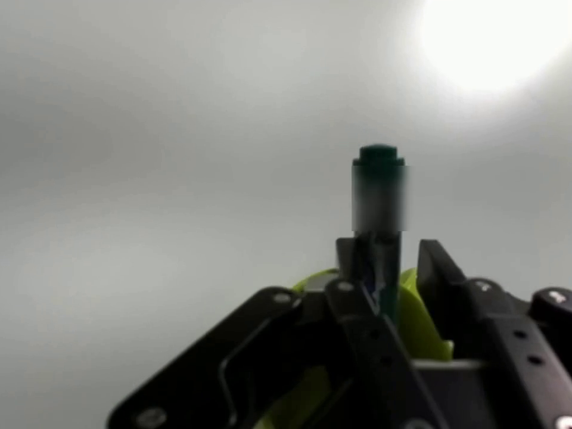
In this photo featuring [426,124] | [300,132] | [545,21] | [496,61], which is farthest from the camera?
[545,21]

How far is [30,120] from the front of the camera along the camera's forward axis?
0.268 meters

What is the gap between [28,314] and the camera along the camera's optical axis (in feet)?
0.734

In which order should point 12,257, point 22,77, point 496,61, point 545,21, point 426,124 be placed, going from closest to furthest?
point 12,257, point 22,77, point 426,124, point 496,61, point 545,21

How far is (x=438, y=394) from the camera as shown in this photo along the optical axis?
8.6cm

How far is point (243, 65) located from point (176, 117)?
0.076 meters

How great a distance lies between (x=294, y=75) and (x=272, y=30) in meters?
0.049

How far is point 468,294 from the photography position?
12.1 cm

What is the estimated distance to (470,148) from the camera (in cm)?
38.7

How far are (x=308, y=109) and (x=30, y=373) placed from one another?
0.807 feet

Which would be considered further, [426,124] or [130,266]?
[426,124]

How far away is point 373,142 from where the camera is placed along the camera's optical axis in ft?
1.147

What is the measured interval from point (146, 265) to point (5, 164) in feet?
0.312

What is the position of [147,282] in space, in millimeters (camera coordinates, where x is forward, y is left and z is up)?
(248, 77, -38)

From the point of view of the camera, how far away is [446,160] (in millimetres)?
369

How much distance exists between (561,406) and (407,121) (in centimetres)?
32.8

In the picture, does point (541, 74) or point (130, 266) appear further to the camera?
point (541, 74)

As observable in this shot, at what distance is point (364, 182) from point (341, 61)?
0.253m

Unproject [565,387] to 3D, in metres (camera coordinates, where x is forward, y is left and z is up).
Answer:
(0.076, -0.050, -0.031)

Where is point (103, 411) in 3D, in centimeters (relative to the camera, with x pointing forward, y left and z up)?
(21.5, 8.7, -9.5)

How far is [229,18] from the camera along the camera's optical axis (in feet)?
1.173

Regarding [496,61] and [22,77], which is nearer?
[22,77]

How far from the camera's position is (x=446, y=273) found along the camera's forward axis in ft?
0.456
